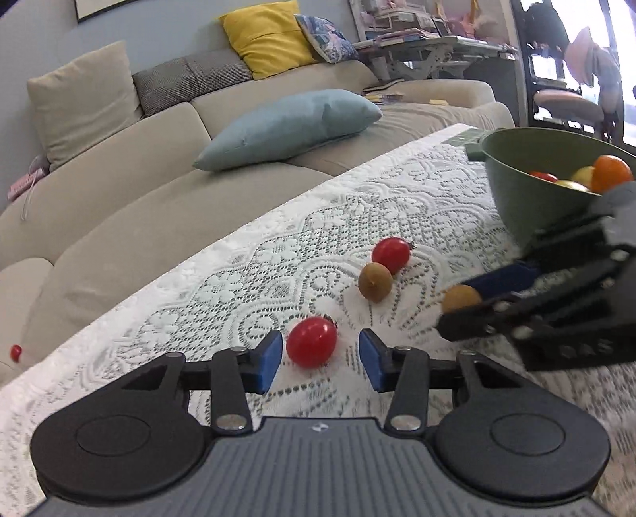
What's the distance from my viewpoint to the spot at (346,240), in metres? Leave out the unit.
0.30
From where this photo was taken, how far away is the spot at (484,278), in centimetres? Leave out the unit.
16
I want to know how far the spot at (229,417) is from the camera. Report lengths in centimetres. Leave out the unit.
6
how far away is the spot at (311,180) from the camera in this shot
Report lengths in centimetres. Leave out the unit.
54
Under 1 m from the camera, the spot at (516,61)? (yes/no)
no
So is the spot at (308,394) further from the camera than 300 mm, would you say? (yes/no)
no
